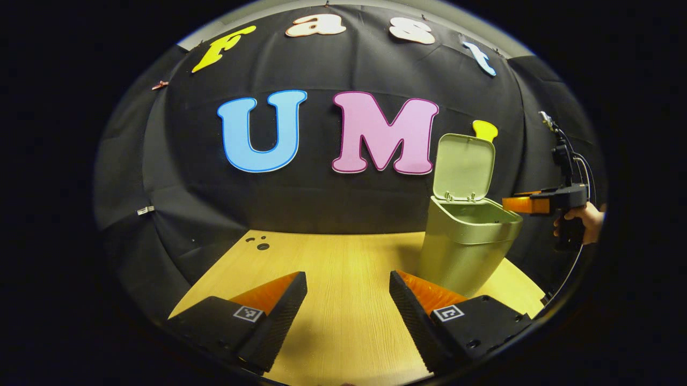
**Question:** Determine whether the bin @ (467, 236) or the table @ (333, 257) is closer to the camera. Reply in plain English.
**Answer:** Closer: the bin

**Question:** Guess how far the point at (318, 94) is from the lens. A rough figure will do. Reply in plain English.
**Answer:** 435 mm.

**Question:** Distance, the table @ (333, 257) to the bin @ (467, 236)? A rough figure will do. Reply in plain English.
**Answer:** My estimate is 445 mm.

**Question:** What is the depth value of the point at (289, 117)? A rough figure will do. Reply in plain English.
**Answer:** 458 mm.

**Question:** I want to know how far the point at (337, 85) is from the point at (428, 304). A rough figure will do. Reply in plain English.
**Answer:** Approximately 592 mm.

**Question:** Which one is deeper in the image, the point at (384, 116) or the point at (428, 304)? Reply in plain English.
**Answer:** I'd go with the point at (384, 116).

**Question:** how far away is the point at (270, 239) from the camera in this shot
A rough figure will do. Reply in plain English.
**Answer:** It's about 659 mm away.

